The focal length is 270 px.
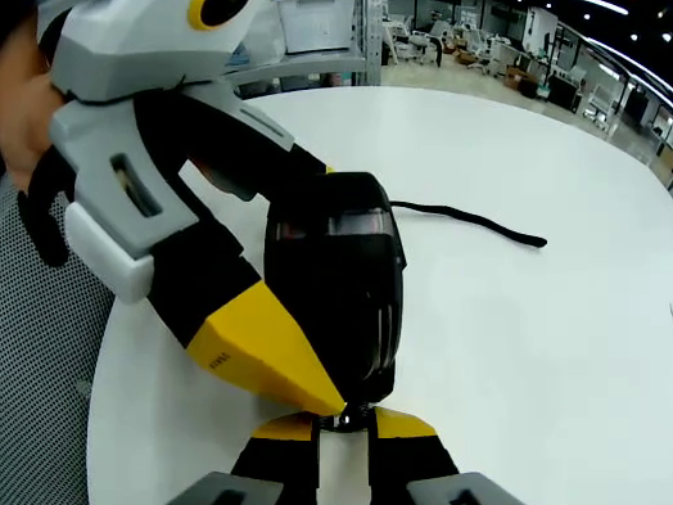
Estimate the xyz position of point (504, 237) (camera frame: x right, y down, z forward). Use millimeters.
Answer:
(129, -15, 182)

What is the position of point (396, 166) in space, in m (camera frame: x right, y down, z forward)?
(0.054, -0.081, 0.239)

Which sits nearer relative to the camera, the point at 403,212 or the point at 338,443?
the point at 338,443

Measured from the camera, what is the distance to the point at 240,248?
76 mm

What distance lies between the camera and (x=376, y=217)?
0.079m

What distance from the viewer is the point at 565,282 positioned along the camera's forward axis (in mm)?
154

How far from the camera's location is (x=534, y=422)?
0.325 feet

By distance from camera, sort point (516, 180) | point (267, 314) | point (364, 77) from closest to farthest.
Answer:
point (267, 314) < point (516, 180) < point (364, 77)

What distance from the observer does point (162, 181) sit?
69mm

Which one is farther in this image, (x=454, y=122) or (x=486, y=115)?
(x=486, y=115)

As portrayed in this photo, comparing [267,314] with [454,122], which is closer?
[267,314]

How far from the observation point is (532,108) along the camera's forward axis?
248.2cm

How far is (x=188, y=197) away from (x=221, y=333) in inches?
1.69

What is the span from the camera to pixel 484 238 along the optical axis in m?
0.181

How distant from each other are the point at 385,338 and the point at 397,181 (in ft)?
0.571

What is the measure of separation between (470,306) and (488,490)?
12.0cm

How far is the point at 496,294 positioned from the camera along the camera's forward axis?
15.2 cm

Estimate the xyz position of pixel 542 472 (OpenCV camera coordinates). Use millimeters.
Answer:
(115, 117, 78)

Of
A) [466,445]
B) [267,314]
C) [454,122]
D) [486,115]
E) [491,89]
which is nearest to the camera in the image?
[267,314]

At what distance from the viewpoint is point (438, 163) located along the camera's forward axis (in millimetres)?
243

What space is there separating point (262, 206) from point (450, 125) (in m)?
0.257

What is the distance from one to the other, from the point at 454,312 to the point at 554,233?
0.141 meters

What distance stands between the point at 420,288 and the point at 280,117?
296mm
